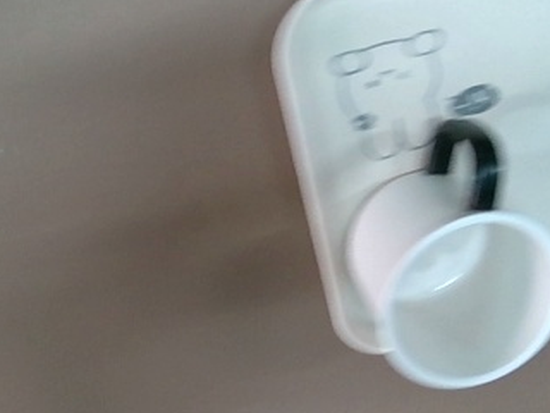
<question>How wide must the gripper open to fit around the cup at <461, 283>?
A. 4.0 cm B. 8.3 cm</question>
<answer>B.</answer>
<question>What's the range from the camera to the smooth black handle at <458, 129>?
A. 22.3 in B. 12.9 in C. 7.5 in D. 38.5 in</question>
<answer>B.</answer>
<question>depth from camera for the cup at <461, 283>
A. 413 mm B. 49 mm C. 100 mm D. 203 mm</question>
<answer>A.</answer>
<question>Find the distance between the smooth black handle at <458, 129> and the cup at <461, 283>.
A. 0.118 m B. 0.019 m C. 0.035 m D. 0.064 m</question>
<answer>A.</answer>
